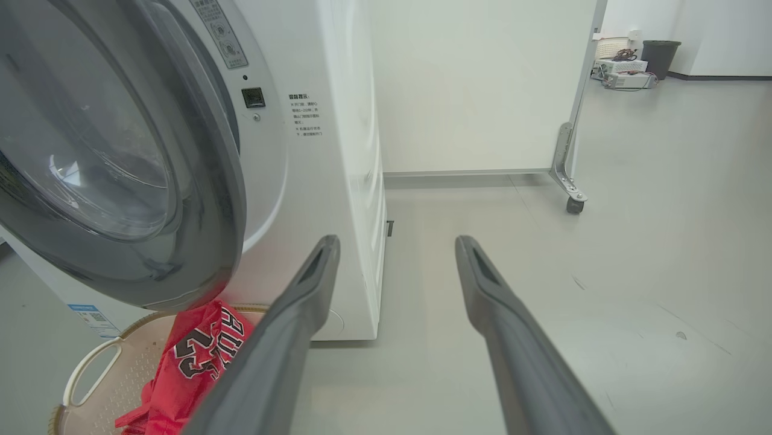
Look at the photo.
**Which one is closer up, the basket at (84, 417) or the washing machine?**
It looks like the washing machine is nearer.

**For a 9cm opening, is the dark bin narrow enough? Reply YES or NO.**
NO

**Can you tell how far the dark bin is from the camera? (Unit: cm) No need to be exact.**
Somewhere near 217cm.

**Where along the depth axis is the caster, counting from the camera? (Unit: cm) No need to be exact.**
The depth is 87cm.

